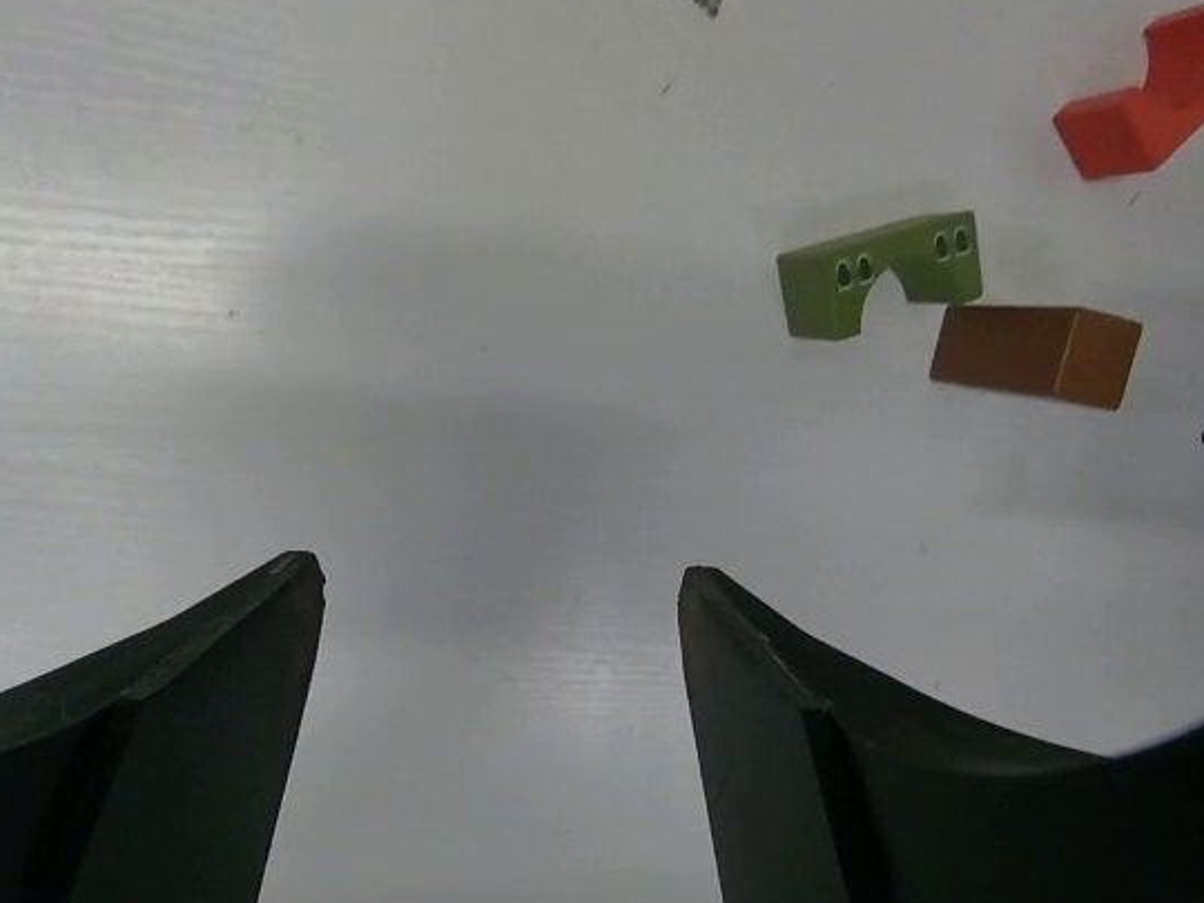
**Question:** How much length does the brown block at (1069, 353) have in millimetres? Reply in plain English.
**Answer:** Around 64 mm, longest side.

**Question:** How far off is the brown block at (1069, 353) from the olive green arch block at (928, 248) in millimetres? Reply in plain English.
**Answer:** Around 56 mm, point to point.

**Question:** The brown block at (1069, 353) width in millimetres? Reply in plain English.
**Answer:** About 29 mm.

